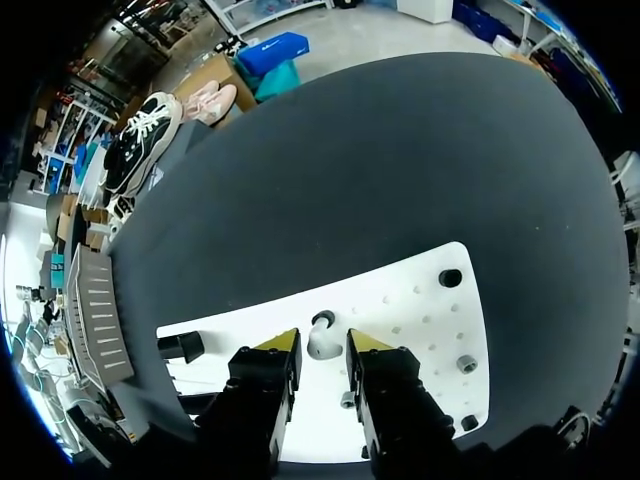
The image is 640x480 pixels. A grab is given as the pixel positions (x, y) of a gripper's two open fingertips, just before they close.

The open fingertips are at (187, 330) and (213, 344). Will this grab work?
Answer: Yes

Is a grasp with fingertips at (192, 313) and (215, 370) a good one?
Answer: Yes

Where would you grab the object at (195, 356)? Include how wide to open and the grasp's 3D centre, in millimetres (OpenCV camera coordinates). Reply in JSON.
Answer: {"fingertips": [[194, 321], [209, 363]], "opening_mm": 37, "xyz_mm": [-101, 76, 141]}

